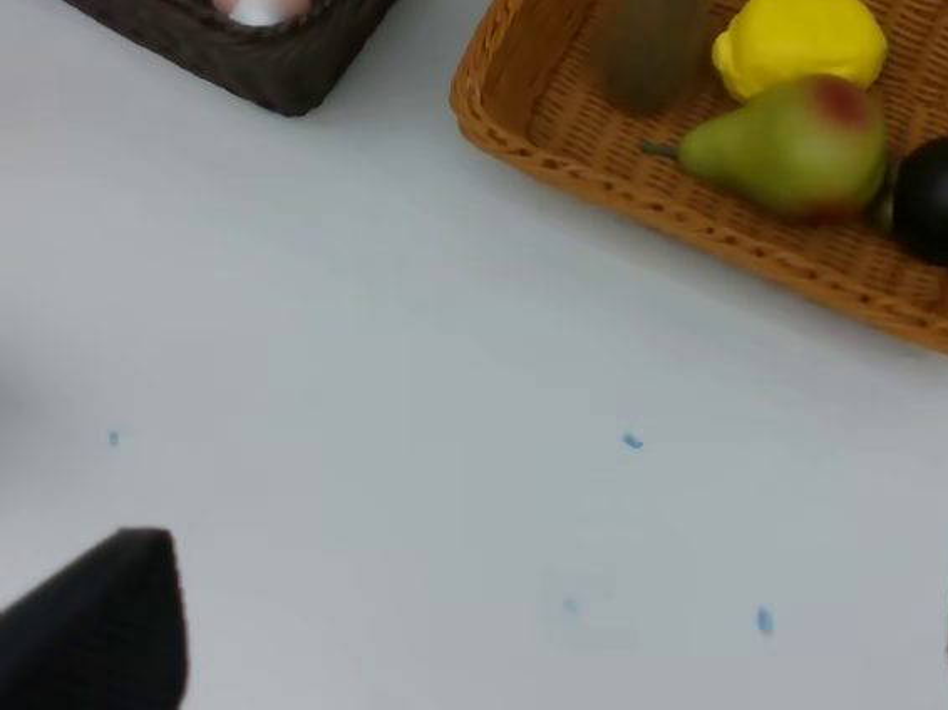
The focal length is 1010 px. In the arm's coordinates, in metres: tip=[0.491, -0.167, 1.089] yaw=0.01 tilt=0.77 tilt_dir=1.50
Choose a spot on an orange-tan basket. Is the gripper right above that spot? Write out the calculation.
Orange-tan basket: at (503, 89)
Where the gripper would land: (482, 675)
Gap right in the image: about 0.006 m
Gap up in the image: about 0.283 m
Image right, in the arm's axes = (cos(yaw), sin(yaw)) = (cos(0.01), sin(0.01)) = (1.000, 0.010)
Image up, in the arm's axes = (-sin(yaw), cos(yaw)) = (-0.010, 1.000)
Move = gap right * image right + gap up * image up = 0.006 * (1.000, 0.010) + 0.283 * (-0.010, 1.000) = (0.003, 0.283) m
Goal = tip + move = (0.491, -0.167) + (0.003, 0.283) = (0.494, 0.116) m
Length of the move = sqrt(0.003^2 + 0.283^2) = 0.283 m
Lined up (within 0.02 m)? 0.283 >= 0.02, so no
